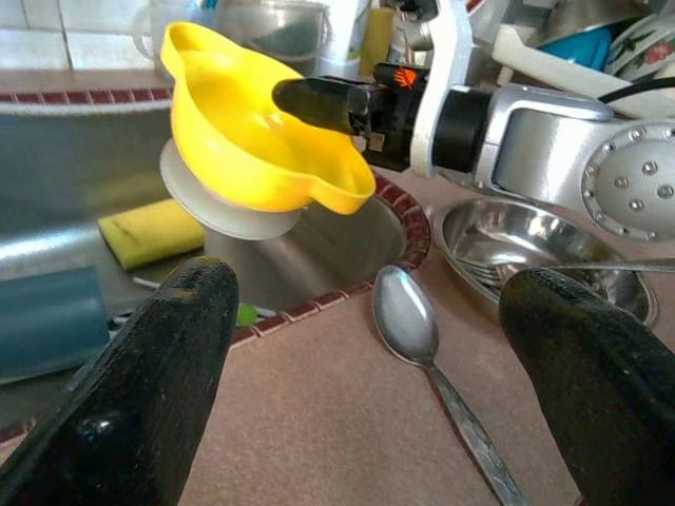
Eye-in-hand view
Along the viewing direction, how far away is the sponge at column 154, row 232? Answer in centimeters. 46.2 cm.
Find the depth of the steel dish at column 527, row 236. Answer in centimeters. 32.5 cm.
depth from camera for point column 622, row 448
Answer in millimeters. 64 mm.
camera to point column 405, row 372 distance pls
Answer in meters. 0.217 m.
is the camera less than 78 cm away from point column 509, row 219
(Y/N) Y.
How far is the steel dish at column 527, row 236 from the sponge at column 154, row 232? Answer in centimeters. 37.4 cm.
